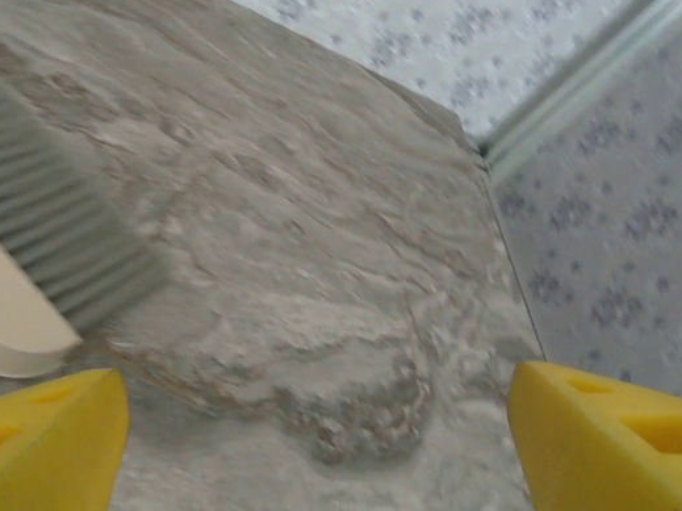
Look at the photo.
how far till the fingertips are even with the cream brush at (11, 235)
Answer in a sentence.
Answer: The cream brush at (11, 235) lies ahead of the gripper tips, along the gripper axis, by 15.0 cm.
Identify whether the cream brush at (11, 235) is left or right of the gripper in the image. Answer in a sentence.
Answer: To reach the cream brush at (11, 235), the hand has to go left.
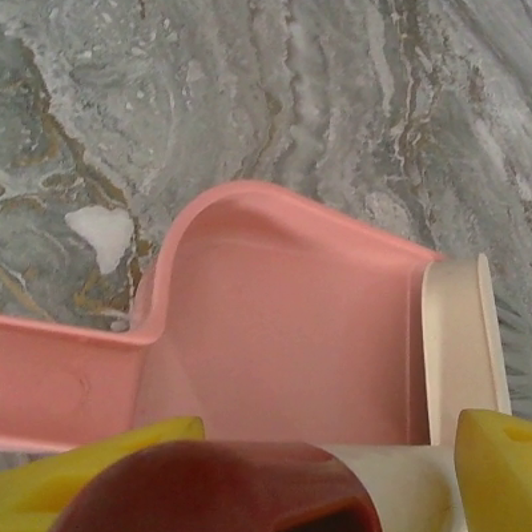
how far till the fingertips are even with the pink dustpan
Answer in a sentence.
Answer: The pink dustpan lies ahead of the gripper tips, along the gripper axis, by 8.0 cm.
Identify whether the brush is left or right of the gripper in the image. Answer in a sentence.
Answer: To reach the brush, the hand has to go right.
